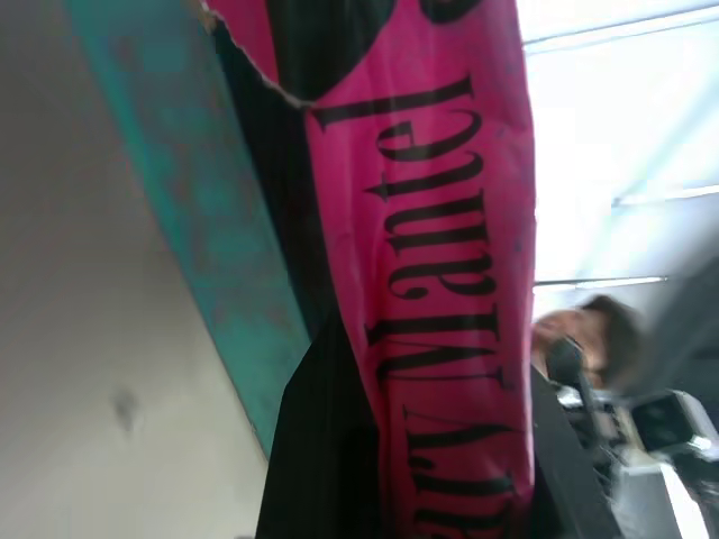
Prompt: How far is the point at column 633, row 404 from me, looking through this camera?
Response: About 0.332 m from the camera.

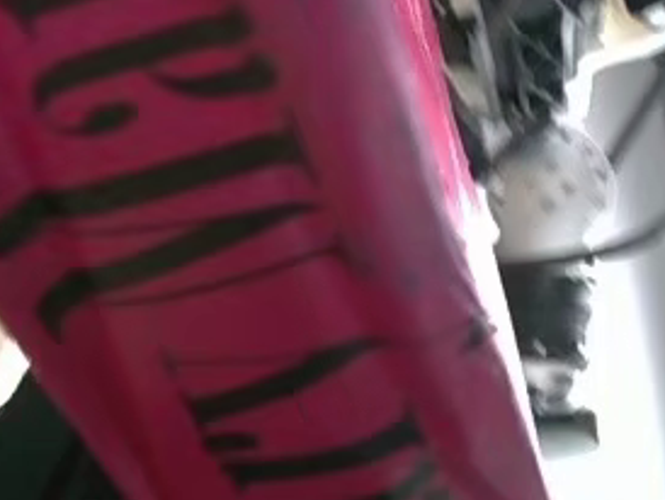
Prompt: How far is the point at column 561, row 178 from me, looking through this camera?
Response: About 0.334 m from the camera.

